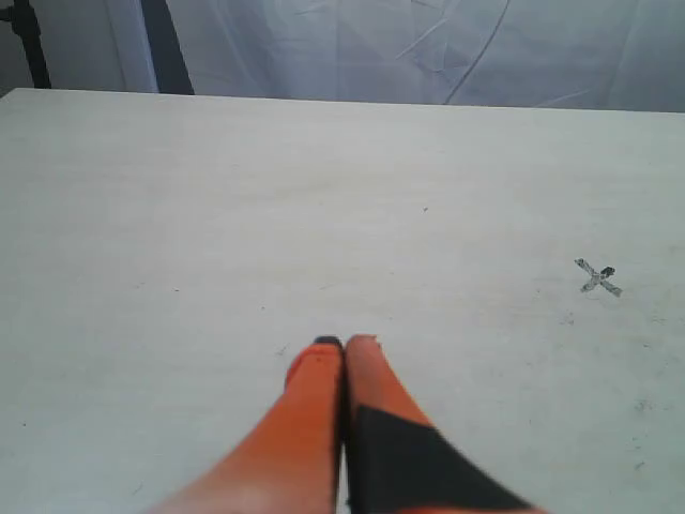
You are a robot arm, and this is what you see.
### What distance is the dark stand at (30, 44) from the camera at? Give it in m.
0.743

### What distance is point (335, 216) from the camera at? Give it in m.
0.467

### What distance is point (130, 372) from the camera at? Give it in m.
0.327

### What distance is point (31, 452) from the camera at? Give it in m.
0.284

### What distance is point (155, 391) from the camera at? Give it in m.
0.316

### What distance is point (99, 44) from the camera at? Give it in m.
0.860

